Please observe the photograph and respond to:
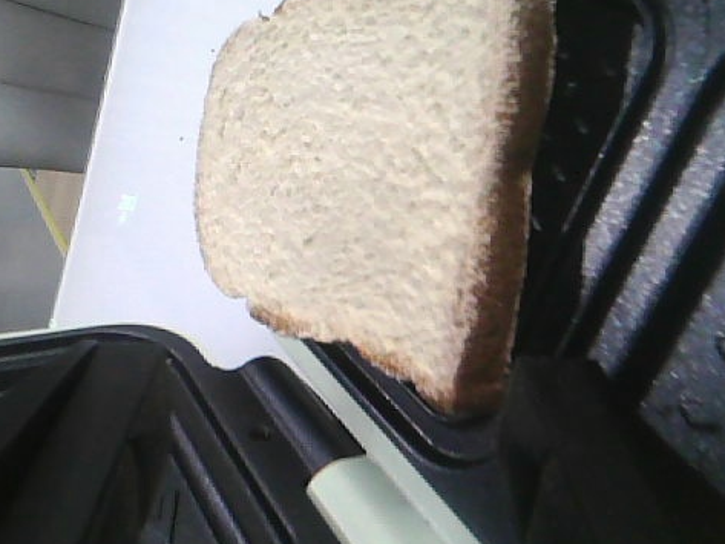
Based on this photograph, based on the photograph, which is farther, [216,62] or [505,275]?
[216,62]

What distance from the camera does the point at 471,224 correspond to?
16.0cm

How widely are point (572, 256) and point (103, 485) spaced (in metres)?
0.114

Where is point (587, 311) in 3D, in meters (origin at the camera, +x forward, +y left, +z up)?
(0.163, -0.048, -0.008)

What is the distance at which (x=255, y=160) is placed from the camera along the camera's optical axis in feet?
0.762

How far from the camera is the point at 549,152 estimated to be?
0.171 m

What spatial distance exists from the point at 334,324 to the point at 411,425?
0.034m

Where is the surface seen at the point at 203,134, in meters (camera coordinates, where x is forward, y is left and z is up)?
(0.260, 0.056, 0.048)

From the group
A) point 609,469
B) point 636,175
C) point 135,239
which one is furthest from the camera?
point 135,239

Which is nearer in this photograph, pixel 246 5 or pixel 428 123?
pixel 428 123

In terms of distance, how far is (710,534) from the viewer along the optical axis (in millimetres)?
78

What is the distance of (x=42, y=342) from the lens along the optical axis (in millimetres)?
233

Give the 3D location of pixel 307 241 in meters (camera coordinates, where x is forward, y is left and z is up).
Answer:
(0.209, 0.015, 0.009)

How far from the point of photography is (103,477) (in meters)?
0.083

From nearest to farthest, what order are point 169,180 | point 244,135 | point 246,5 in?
point 244,135
point 246,5
point 169,180

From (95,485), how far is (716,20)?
13.1 cm

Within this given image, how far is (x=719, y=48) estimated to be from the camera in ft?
0.460

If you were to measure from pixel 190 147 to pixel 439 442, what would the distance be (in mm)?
301

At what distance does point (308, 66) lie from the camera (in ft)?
0.695

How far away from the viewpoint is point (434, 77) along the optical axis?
0.170m

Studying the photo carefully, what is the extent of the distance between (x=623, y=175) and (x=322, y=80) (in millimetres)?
88

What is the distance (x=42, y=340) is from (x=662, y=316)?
179 mm
